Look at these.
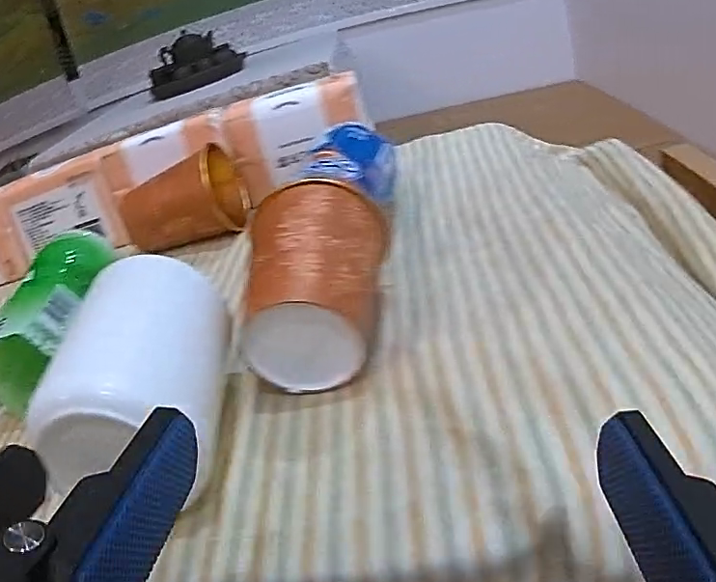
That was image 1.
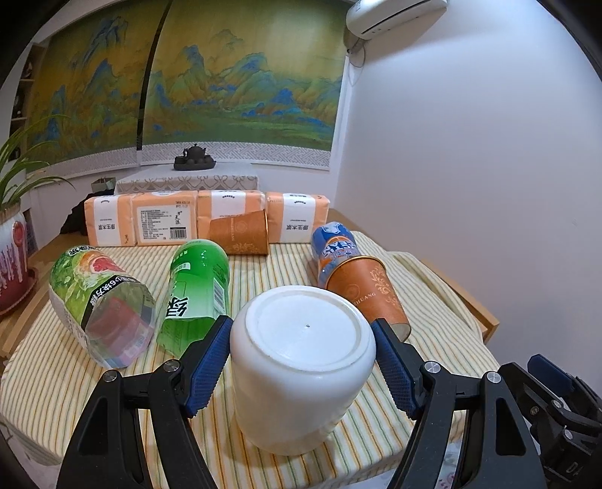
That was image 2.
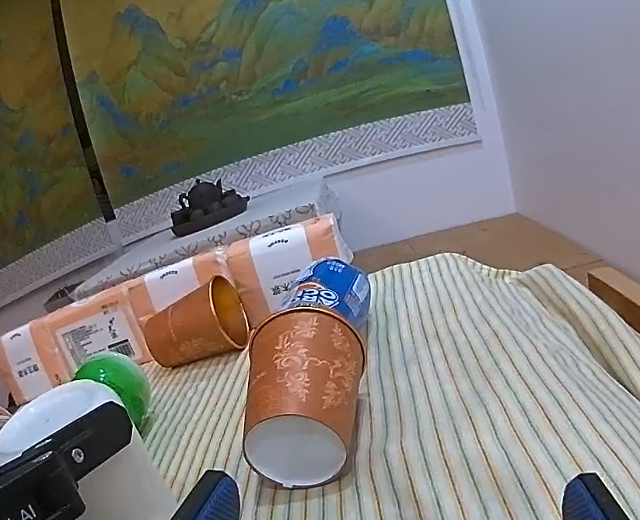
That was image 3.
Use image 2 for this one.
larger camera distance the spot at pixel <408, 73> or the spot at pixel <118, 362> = spot at pixel <408, 73>
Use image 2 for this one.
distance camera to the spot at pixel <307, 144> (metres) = 1.66
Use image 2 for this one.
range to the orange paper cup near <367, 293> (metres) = 0.21
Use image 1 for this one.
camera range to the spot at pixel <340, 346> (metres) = 0.25
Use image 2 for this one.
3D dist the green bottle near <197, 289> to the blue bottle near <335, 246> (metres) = 0.17
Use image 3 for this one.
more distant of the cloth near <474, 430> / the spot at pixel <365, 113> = spot at pixel <365, 113>
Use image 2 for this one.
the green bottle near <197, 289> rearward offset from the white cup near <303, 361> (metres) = 0.09
